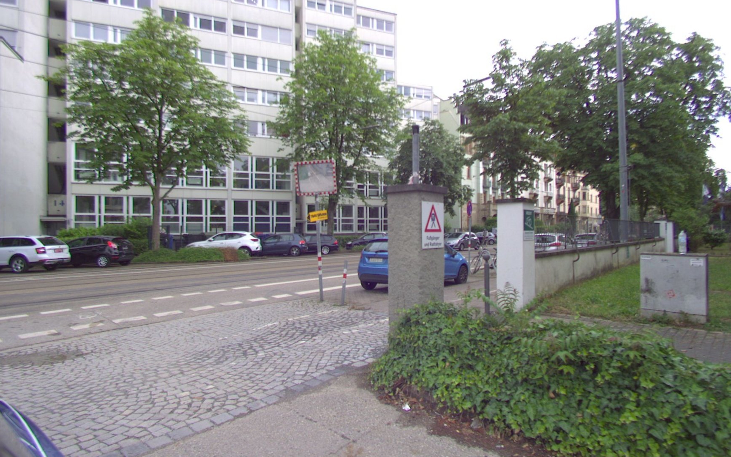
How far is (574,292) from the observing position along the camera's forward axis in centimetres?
838

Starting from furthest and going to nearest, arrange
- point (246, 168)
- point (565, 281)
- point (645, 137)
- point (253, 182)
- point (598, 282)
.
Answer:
point (246, 168) > point (253, 182) > point (645, 137) > point (598, 282) > point (565, 281)

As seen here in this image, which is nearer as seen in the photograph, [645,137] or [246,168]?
[645,137]

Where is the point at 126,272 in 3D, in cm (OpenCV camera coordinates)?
(-987, 177, 1745)

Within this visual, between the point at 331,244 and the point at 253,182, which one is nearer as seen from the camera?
the point at 331,244

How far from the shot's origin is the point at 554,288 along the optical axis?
26.5 ft

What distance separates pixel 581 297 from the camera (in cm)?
758

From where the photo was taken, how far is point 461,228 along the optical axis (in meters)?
58.6

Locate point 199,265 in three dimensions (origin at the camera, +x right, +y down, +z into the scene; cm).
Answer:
(-834, 181, 2123)

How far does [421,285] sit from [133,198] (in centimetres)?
2818

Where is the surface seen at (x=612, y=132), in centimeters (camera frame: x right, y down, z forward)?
(1490, -560, 2542)

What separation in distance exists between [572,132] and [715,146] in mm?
10247

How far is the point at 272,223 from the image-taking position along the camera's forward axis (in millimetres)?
36929

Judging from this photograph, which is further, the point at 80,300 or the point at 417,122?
the point at 80,300

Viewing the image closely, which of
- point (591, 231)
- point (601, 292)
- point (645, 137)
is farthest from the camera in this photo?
point (645, 137)

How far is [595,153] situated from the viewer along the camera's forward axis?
1206 inches

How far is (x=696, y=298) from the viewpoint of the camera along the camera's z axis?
588cm

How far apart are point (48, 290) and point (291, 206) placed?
26.2 m

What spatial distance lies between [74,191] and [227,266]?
1702 cm

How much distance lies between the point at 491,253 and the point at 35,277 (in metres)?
17.7

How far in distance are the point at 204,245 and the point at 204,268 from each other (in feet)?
17.5

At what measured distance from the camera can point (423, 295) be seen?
32.3ft

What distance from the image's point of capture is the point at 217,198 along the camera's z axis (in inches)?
1385
